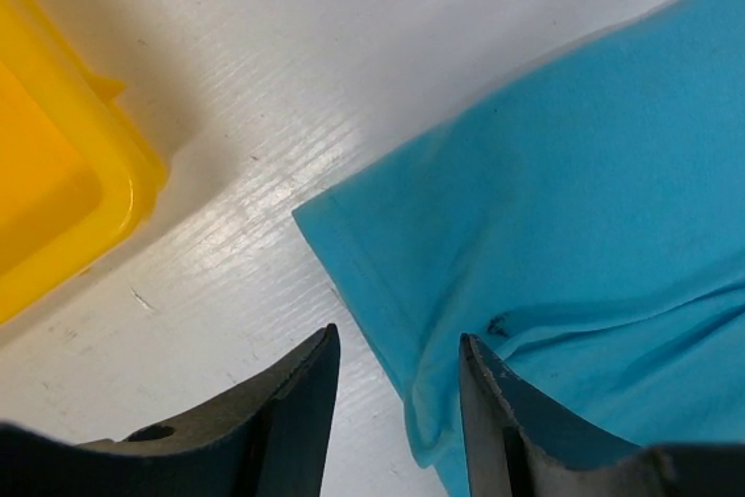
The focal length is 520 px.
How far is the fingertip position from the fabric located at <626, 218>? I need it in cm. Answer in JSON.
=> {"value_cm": 13.1}
